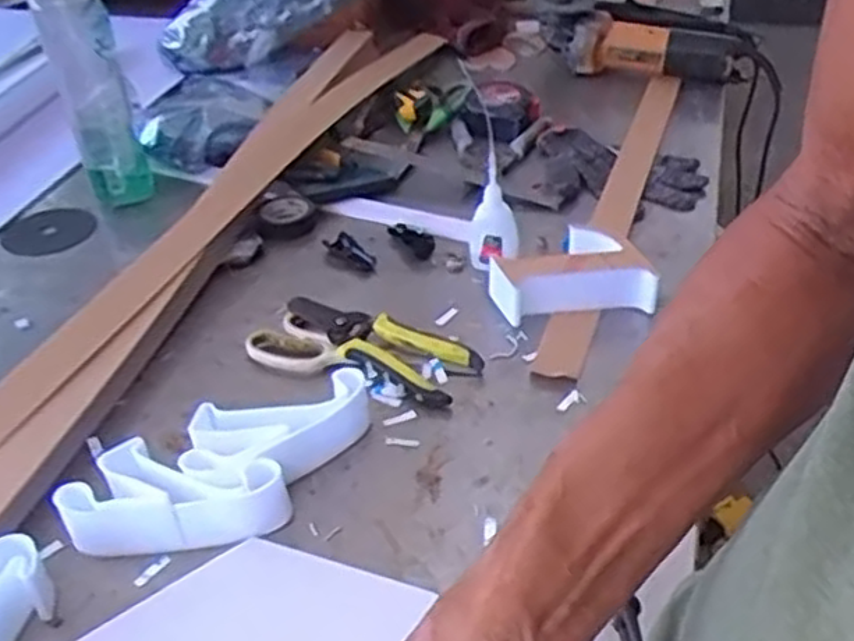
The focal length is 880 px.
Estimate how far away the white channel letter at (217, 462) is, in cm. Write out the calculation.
Endpoints: (54, 508), (370, 425)
True size ≈ 21.9 cm
Size in pixels = √((370 - 54)² + (508 - 425)²) = 327 px
Depth = focal length × true size / size in pixels = 880 × 21.9 / 327 = 58.9 cm
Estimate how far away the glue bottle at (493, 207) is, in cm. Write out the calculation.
Endpoints: (484, 112), (510, 259)
True size ≈ 13.2 cm
Size in pixels = √((510 - 484)² + (259 - 112)²) = 149 px
Depth = focal length × true size / size in pixels = 880 × 13.2 / 149 = 78.0 cm
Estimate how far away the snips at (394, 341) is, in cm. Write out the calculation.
Endpoints: (287, 303), (480, 375)
True size ≈ 16.6 cm
Size in pixels = √((480 - 287)² + (375 - 303)²) = 206 px
Depth = focal length × true size / size in pixels = 880 × 16.6 / 206 = 70.9 cm
